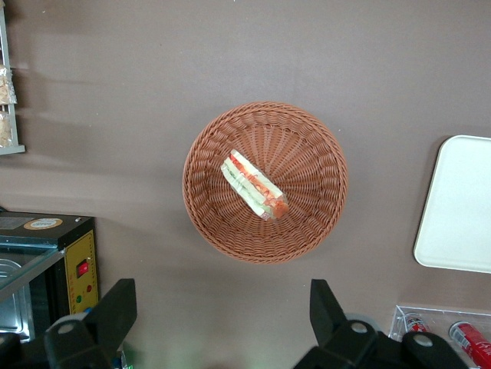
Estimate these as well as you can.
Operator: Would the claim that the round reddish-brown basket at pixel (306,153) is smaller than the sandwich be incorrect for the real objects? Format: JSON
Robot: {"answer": "yes"}
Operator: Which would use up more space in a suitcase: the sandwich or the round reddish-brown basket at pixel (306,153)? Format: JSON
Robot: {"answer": "the round reddish-brown basket"}
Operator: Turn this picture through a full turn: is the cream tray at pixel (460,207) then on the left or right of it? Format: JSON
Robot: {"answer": "right"}
